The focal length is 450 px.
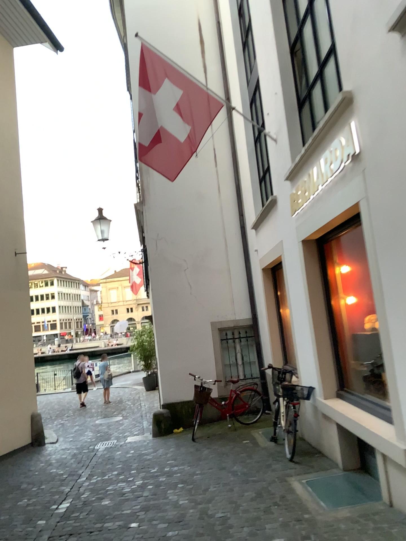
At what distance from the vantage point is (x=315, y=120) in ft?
16.2

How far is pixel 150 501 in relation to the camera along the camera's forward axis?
4.73 m

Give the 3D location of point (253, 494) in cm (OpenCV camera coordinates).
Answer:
(51, 228, 447)

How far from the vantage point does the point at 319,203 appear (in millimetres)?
4480

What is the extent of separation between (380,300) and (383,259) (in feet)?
1.03

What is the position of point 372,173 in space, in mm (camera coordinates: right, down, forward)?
(1269, -682, 3361)

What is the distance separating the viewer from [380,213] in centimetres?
336

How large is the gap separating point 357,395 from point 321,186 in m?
2.11

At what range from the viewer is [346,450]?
459 cm

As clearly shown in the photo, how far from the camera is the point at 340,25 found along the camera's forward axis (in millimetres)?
3725

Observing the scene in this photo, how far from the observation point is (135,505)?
469 centimetres

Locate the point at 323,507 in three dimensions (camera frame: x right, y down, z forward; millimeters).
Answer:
(1059, 2117, 3930)

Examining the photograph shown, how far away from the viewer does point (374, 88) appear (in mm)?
3156

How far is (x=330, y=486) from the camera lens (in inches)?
170
